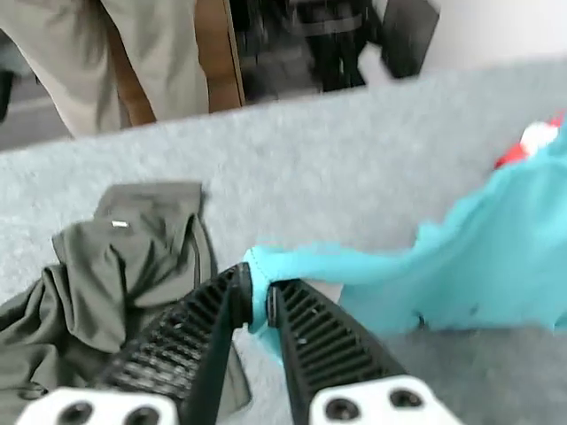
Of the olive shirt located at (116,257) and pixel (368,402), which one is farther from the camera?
the olive shirt located at (116,257)

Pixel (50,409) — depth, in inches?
2.7 in

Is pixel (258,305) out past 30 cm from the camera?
no

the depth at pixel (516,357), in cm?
36.1 cm

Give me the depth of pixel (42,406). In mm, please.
70 mm

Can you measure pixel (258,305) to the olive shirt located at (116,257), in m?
0.302 m

